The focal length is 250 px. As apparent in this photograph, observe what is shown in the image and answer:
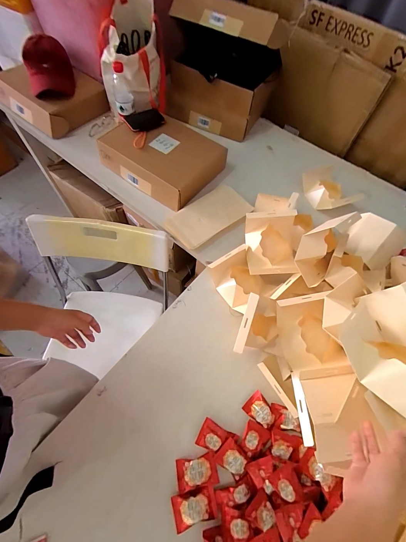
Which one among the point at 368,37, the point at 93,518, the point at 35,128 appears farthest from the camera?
the point at 35,128

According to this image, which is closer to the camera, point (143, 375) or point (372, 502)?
point (372, 502)

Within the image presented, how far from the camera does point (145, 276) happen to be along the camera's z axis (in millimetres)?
1399

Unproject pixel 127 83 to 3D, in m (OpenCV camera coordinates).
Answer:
(-0.257, -0.641, 0.842)

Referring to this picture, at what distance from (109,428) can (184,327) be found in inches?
10.45

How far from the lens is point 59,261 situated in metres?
1.40

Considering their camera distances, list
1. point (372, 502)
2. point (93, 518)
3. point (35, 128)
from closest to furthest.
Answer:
1. point (372, 502)
2. point (93, 518)
3. point (35, 128)

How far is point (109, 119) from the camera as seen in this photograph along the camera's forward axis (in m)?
0.94

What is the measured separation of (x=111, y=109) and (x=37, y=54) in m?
0.26

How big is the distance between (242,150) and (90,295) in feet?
2.66

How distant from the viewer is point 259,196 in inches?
31.63

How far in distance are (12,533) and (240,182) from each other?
1.04 metres

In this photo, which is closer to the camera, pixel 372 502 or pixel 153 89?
pixel 372 502

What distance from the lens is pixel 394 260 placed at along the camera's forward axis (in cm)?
62.0

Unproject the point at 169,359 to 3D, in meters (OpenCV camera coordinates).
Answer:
(-0.082, 0.218, 0.605)

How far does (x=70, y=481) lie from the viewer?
1.569 ft

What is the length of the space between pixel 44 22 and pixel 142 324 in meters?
1.14

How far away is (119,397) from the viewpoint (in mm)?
552

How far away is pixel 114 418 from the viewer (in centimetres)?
53.2

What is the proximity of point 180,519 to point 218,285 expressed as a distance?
0.48m

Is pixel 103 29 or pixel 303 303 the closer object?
pixel 303 303

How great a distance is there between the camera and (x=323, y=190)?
2.655ft

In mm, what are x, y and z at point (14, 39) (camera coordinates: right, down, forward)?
(-757, -929, 993)
